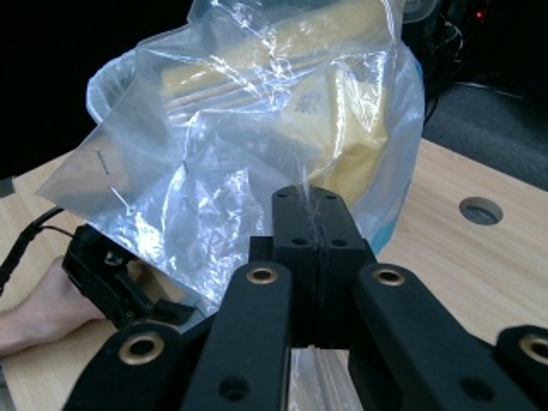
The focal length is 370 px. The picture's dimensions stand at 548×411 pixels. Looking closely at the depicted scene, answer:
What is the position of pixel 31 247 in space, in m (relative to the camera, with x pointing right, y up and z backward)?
(-0.319, -0.055, -0.484)

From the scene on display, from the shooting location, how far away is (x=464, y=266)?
40.7 cm

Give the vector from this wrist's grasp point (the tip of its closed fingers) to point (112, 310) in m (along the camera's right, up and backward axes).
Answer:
(-0.151, -0.085, -0.214)

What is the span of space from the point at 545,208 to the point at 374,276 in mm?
491

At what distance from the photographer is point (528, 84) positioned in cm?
155.8

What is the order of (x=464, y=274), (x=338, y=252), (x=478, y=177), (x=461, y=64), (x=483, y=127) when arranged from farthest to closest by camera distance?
(x=461, y=64)
(x=483, y=127)
(x=478, y=177)
(x=464, y=274)
(x=338, y=252)

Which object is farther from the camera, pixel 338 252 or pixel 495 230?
pixel 495 230

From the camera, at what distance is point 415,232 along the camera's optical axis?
44.6cm

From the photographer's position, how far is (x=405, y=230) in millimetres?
449

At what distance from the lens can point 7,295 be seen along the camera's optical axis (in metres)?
0.434

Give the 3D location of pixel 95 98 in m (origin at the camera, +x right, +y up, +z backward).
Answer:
(-0.116, 0.070, -0.240)

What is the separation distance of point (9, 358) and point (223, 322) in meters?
0.433

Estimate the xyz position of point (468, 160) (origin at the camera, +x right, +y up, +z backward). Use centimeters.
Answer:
(27.6, 6.4, -52.6)

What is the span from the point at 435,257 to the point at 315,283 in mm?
377

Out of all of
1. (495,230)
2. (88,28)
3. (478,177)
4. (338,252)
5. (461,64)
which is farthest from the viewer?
(461,64)

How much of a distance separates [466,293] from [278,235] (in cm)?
36.5

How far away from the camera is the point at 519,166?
1413 millimetres

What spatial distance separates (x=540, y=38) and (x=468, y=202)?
4.590 feet

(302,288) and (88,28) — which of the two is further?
(88,28)

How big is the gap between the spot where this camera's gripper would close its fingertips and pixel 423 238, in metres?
0.367

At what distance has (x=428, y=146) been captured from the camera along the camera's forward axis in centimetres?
55.6

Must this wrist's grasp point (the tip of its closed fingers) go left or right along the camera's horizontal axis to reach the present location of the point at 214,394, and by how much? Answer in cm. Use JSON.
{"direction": "left", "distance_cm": 1.6}

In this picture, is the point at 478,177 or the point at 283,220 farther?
the point at 478,177

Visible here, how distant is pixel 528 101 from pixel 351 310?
2.047 metres

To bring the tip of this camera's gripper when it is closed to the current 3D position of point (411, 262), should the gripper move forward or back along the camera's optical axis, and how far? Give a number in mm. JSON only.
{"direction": "forward", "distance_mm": 302}

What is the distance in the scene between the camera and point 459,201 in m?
0.475

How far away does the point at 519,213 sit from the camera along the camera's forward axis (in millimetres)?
452
